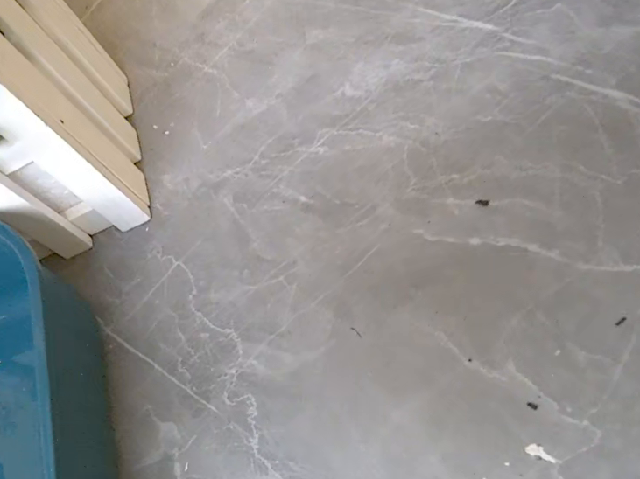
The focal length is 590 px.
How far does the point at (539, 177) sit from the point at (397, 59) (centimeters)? 8.6 centimetres
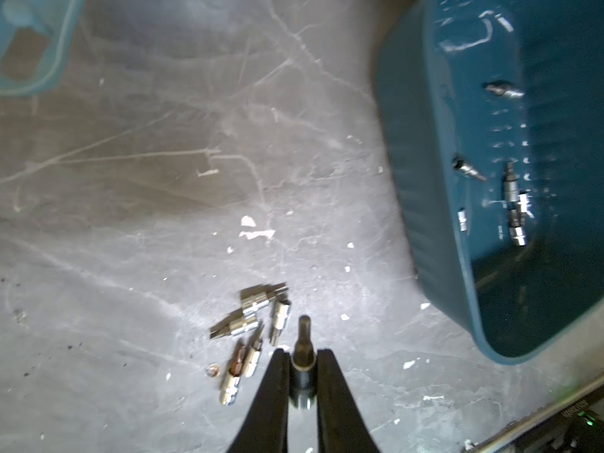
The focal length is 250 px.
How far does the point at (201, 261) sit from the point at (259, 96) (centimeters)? 10.8 centimetres
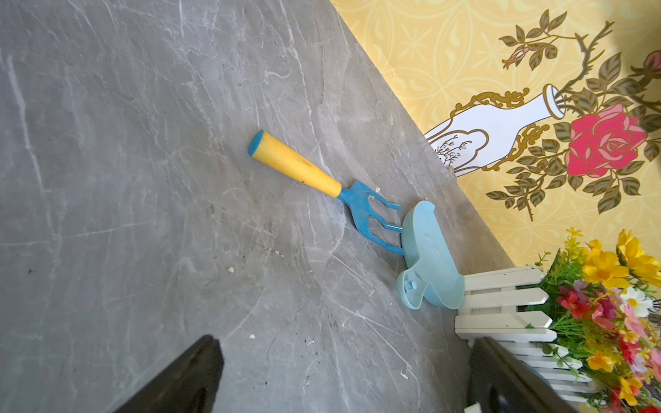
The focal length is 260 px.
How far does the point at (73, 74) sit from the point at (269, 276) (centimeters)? 19.0 centimetres
